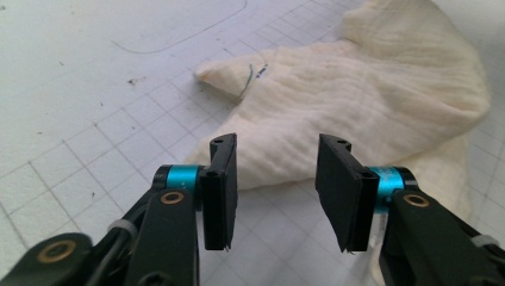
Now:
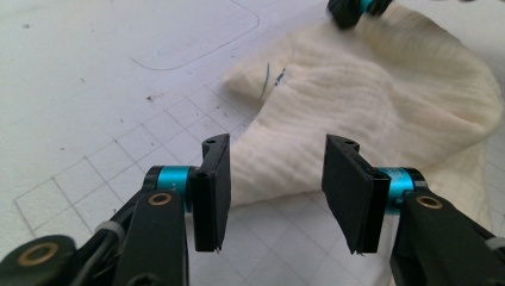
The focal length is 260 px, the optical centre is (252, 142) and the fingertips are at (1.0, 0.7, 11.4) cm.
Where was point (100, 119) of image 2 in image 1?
[80, 103]
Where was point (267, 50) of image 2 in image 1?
[254, 33]
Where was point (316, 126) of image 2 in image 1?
[298, 118]
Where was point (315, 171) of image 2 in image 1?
[296, 163]
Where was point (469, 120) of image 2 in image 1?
[460, 109]
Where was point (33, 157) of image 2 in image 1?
[9, 142]
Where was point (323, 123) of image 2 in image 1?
[306, 114]
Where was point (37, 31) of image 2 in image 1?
[14, 13]
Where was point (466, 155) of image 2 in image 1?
[451, 142]
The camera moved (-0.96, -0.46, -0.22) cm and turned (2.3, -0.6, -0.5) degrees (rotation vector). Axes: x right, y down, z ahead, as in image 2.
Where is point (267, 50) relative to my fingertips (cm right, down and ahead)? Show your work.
Same point in image 1: (254, 33)
Lens distortion: small
Without the rotation = (254, 33) rotated by (-2.3, 0.6, 0.5) degrees = (258, 45)
Parallax in x = 258 - 267 = -9 px, too small to triangulate
Depth by eye ~ 22.3 cm
Right of the camera = (x - centre x) * depth / focal length = (267 - 252) * 22.3 / 260 = 1.3 cm
Down from the camera = (y - centre y) * depth / focal length = (50 - 142) * 22.3 / 260 = -7.9 cm
From the fingertips = (right, down, depth) - fingertips = (1.3, -7.9, 22.3) - (1.0, 0.7, 11.4) = (0.3, -8.6, 10.9) cm
Would the fingertips close on that exact spot? no
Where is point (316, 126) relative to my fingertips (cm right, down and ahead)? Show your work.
Same point in image 1: (298, 118)
Lens distortion: small
Without the rotation = (298, 118) rotated by (-2.3, 0.6, 0.5) degrees = (301, 129)
Parallax in x = 301 - 316 = -15 px
Pixels from centre = 301 - 252 = 49 px
Depth = (focal length * move right - pixels from centre * move ahead) / parallax = (260 * (-0.96) - 49 * (-0.22)) / (-15) = (-249.6 - (-10.78)) / (-15) = -238.82 / (-15) = 15.9 cm
Right of the camera = (x - centre x) * depth / focal length = (316 - 252) * 15.9 / 260 = 3.9 cm
Down from the camera = (y - centre y) * depth / focal length = (126 - 142) * 15.9 / 260 = -1.0 cm
From the fingertips = (right, down, depth) - fingertips = (3.9, -1.0, 15.9) - (1.0, 0.7, 11.4) = (2.9, -1.7, 4.5) cm
Would the fingertips close on that exact spot? no
